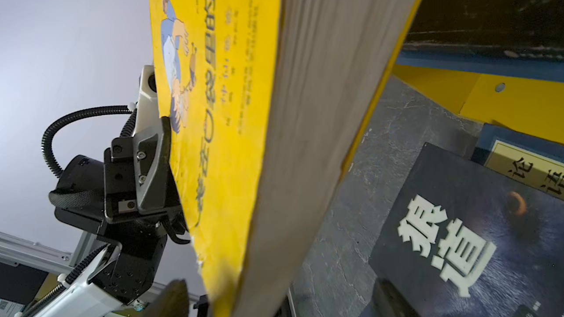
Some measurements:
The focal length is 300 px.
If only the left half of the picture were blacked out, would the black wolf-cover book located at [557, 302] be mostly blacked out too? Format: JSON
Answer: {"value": "no"}
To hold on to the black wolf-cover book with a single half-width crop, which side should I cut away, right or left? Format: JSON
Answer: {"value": "left"}
